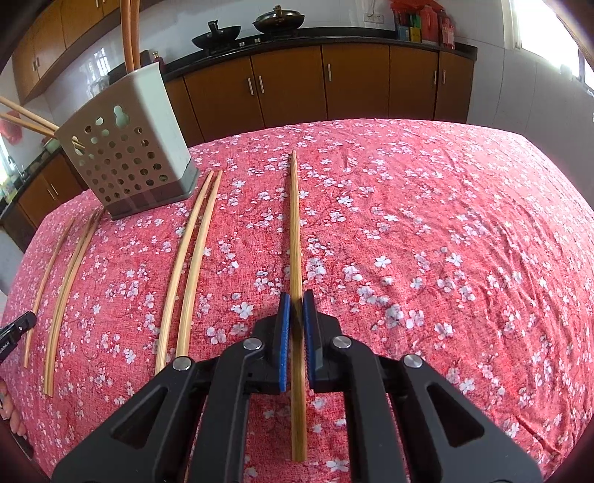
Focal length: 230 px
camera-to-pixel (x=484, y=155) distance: 226 millimetres.
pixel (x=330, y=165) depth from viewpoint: 225 millimetres.
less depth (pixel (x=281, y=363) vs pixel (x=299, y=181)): Pixel (x=281, y=363).
